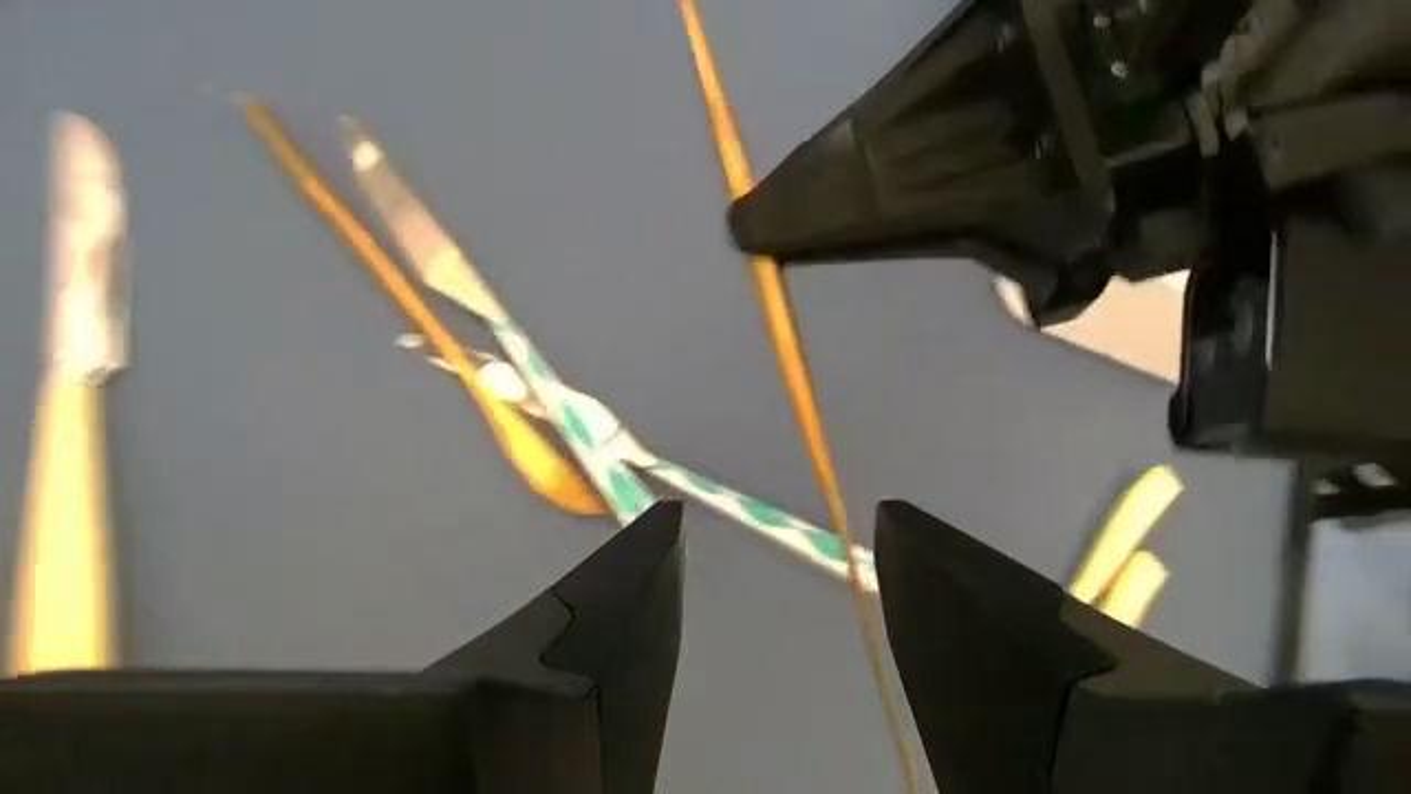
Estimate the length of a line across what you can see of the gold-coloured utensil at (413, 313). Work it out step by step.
Actual size ≈ 20.6 cm
Opposite edges: (247, 120), (586, 515)
Size in pixels = √((586 - 247)² + (515 - 120)²) = 521 px
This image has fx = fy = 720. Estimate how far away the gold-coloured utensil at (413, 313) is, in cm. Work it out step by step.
Distance from the camera = focal length × actual size / size in pixels = 720 × 20.6 / 521 = 28.5 cm
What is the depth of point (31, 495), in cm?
22.0
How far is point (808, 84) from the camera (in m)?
0.404
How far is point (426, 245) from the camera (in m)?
0.292
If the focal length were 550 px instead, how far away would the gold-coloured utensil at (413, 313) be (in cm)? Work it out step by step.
Distance from the camera = focal length × actual size / size in pixels = 550 × 20.6 / 521 = 21.7 cm
